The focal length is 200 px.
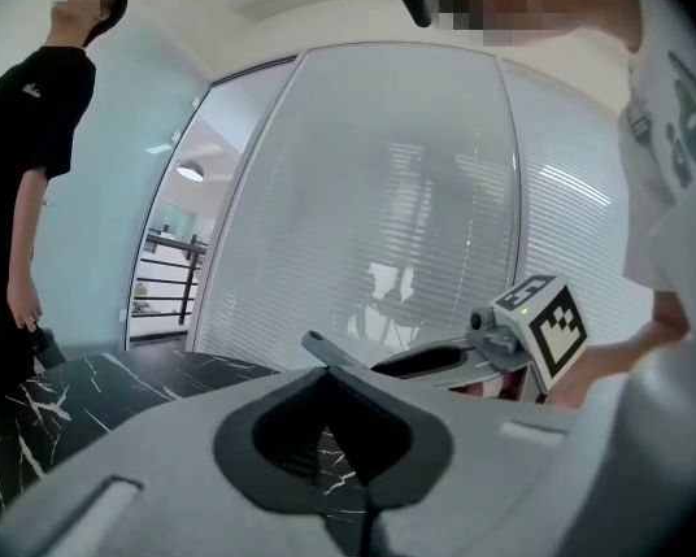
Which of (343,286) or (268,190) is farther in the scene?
(268,190)

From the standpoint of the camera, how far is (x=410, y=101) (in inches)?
24.56

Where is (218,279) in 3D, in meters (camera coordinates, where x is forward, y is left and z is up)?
(0.723, 0.542, -0.007)

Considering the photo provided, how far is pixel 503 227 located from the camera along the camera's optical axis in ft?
1.781

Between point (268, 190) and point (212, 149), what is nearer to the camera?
point (268, 190)

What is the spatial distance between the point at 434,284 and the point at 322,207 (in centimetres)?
44.9

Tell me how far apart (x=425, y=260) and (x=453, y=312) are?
17.8cm

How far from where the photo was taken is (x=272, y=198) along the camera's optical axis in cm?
70.3

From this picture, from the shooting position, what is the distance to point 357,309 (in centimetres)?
61.2

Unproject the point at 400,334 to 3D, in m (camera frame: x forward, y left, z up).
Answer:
(0.581, -0.161, -0.169)

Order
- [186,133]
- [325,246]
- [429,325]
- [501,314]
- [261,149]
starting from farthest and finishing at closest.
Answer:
[186,133] > [261,149] > [325,246] > [429,325] > [501,314]

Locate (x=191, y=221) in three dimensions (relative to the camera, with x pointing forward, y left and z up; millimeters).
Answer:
(1972, 1955, 726)

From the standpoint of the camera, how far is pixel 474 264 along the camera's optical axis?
556 mm

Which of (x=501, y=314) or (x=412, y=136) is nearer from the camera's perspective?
(x=501, y=314)

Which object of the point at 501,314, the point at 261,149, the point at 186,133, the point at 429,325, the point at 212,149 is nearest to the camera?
the point at 501,314

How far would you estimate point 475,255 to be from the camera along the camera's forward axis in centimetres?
55.6

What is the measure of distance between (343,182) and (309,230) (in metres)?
0.210

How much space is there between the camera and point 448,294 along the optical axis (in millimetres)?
564

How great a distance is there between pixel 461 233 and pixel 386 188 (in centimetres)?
28.0

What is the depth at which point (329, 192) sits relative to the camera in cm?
65.9

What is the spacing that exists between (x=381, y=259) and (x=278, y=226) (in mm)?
392

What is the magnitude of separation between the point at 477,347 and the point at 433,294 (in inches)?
16.07

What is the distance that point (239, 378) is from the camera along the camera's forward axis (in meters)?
0.474
